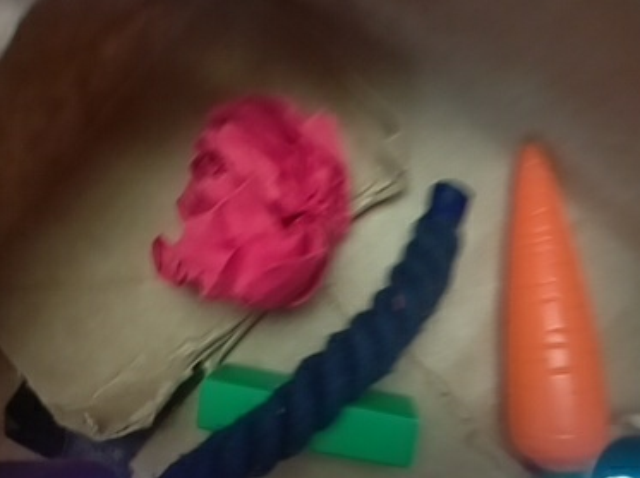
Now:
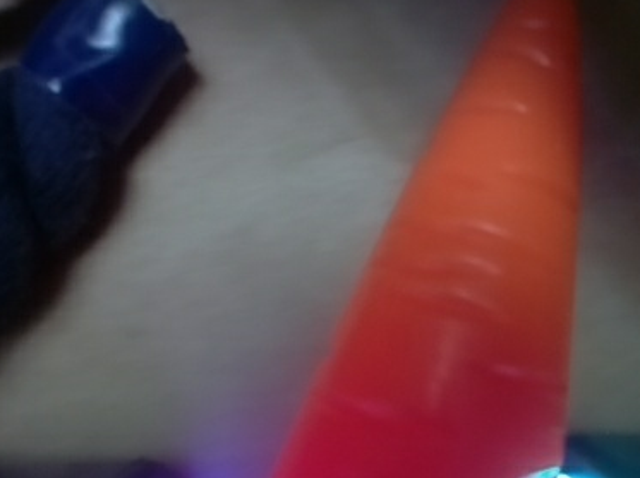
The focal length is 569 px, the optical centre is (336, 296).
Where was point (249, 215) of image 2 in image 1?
[475, 244]
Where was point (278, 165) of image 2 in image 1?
[480, 226]
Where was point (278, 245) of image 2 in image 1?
[487, 251]
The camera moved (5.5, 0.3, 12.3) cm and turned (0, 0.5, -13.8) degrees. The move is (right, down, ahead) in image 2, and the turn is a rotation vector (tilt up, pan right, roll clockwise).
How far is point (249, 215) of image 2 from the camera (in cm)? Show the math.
Same point in image 1: (475, 244)
Lens distortion: small
With the camera's turn undone = (475, 244) rotated by (0, -0.5, 13.8) degrees = (478, 278)
Shift in x = 478 - 249 = 229 px
Pixels from centre = 478 - 336 = 142 px
Depth = (focal length * move right - pixels from centre * move ahead) / shift = (569 * 5.5 - 142 * 12.3) / 229 = (3129.5 - 1746.6) / 229 = 1382.9 / 229 = 6.0 cm
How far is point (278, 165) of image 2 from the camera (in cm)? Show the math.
Same point in image 1: (480, 226)
Lens distortion: small
With the camera's turn undone = (480, 226) rotated by (0, -0.5, 13.8) degrees = (487, 262)
Shift in x = 487 - 278 = 209 px
Pixels from centre = 487 - 336 = 151 px
Depth = (focal length * move right - pixels from centre * move ahead) / shift = (569 * 5.5 - 151 * 12.3) / 209 = (3129.5 - 1857.3) / 209 = 1272.2 / 209 = 6.1 cm
